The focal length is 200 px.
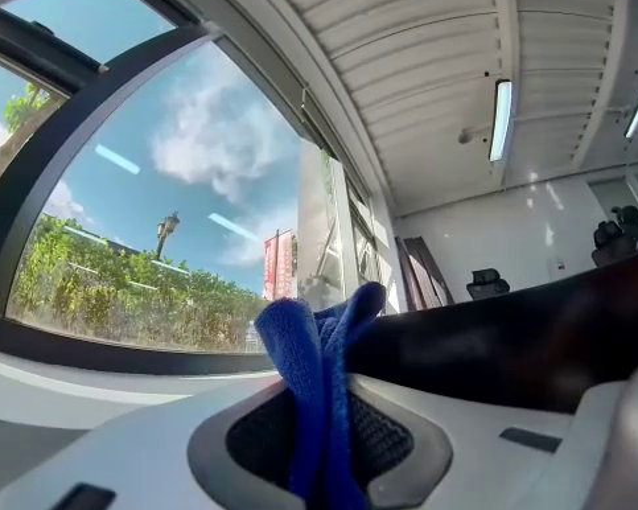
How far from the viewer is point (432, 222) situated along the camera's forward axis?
134.25 inches

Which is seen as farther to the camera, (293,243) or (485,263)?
(485,263)

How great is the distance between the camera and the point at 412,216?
3652 mm

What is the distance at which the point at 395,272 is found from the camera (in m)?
2.389

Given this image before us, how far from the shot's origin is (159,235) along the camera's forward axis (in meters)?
0.458

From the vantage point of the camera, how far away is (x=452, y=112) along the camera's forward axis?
2.042 m

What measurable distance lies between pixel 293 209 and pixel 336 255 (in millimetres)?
649

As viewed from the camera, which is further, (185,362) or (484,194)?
(484,194)

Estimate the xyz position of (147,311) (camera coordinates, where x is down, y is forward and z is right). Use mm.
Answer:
(127, 382, -419)

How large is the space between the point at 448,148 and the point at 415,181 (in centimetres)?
76.9

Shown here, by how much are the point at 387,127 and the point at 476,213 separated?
7.275 ft

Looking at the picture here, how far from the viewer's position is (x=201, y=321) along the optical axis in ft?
1.741

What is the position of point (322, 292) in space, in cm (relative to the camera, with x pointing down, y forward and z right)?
(25.4, 133.2, 2.7)

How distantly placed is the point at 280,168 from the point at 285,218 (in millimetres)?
308

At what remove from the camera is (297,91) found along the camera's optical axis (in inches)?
55.54

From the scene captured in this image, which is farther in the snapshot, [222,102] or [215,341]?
[222,102]

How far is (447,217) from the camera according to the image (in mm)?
3305

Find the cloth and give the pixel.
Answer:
[324,404]
